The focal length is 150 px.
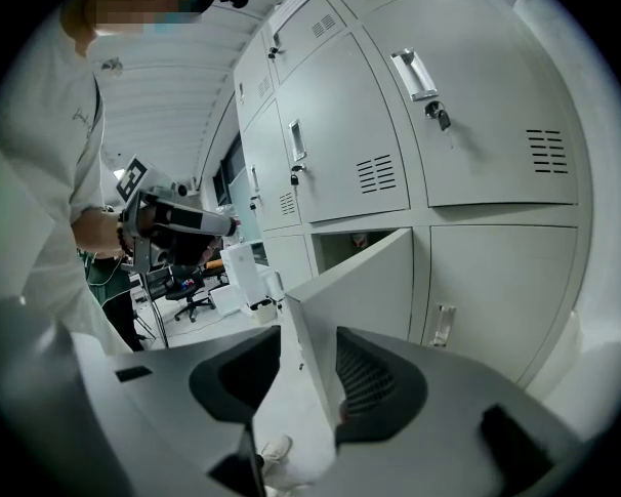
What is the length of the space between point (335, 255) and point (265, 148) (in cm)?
44.7

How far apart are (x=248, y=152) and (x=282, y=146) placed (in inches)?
9.75

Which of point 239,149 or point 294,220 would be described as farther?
point 239,149

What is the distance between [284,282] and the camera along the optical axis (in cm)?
63.8

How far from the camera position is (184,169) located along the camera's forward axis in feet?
9.628

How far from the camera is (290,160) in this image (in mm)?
411

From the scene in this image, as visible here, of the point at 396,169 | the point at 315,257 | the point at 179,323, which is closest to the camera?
the point at 396,169

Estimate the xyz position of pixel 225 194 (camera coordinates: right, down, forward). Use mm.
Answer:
(-1791, -1165, 2954)

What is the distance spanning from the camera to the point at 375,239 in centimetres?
57.9

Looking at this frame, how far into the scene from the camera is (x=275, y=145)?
1.439ft

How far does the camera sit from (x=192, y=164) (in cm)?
288.5

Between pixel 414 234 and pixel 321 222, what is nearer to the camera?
pixel 414 234

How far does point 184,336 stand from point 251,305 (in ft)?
3.346

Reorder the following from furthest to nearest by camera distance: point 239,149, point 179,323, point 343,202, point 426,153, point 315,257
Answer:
point 239,149 → point 179,323 → point 315,257 → point 343,202 → point 426,153

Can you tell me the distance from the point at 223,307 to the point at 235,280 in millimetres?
488

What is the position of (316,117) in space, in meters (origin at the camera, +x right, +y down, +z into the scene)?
(0.015, -0.307, 0.301)

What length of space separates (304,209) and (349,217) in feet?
0.433

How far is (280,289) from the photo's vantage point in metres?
0.683

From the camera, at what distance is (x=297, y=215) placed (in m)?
0.456

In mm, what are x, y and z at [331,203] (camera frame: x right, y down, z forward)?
(48, -103, 346)

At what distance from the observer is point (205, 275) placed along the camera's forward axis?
2.356 meters

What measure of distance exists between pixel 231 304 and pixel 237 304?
0.078 meters
